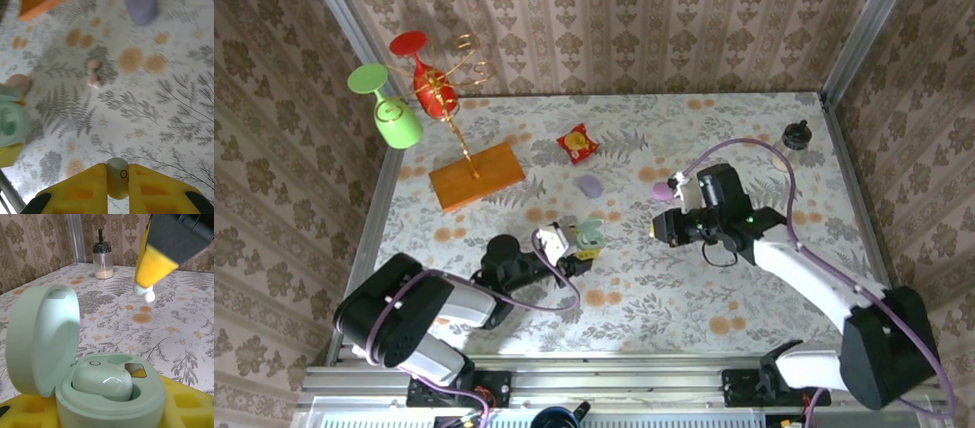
How far does the whitish earbud at (117, 182) lie from the point of view of this shot?
About 8.6 centimeters.

Range to pixel (165, 75)?
About 22.8 centimeters.

Find the depth of pixel (88, 142).
About 27.4 centimeters.

depth from camera for pixel (72, 126)
About 30.0 centimeters.

Depth to pixel (171, 108), please.
About 21.5 centimeters.

Say whether pixel (113, 150) is located less than 16 centimeters from the camera that shot this. (Y/N)
N.

